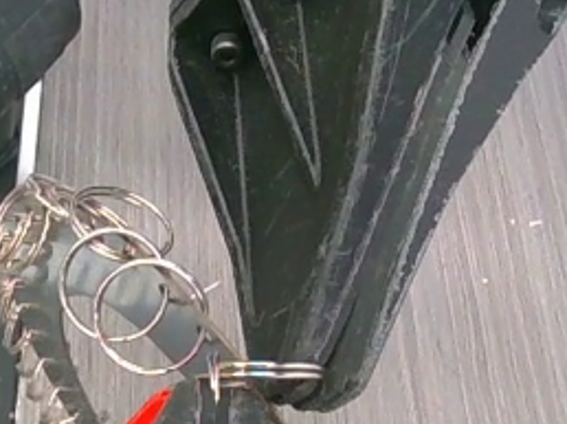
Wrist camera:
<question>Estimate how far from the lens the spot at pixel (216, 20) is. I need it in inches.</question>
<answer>Depth: 6.9 inches.</answer>
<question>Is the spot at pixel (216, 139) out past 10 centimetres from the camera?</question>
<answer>Yes.</answer>
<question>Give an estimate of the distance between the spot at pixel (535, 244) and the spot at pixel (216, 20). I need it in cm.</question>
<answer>Best guess: 44.8 centimetres.</answer>
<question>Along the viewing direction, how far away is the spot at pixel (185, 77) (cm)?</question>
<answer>Roughly 17.6 centimetres.</answer>
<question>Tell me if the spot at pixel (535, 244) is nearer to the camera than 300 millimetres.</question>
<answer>No.</answer>
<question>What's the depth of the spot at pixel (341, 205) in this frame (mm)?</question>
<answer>143 millimetres, roughly.</answer>
